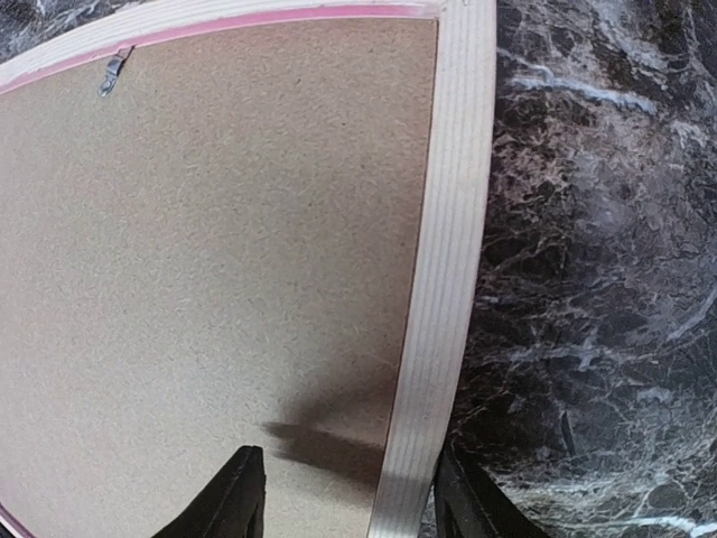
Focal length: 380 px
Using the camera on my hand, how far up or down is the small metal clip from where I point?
11.1 cm up
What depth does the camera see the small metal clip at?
Around 12.0 cm
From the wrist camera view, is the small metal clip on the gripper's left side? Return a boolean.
True
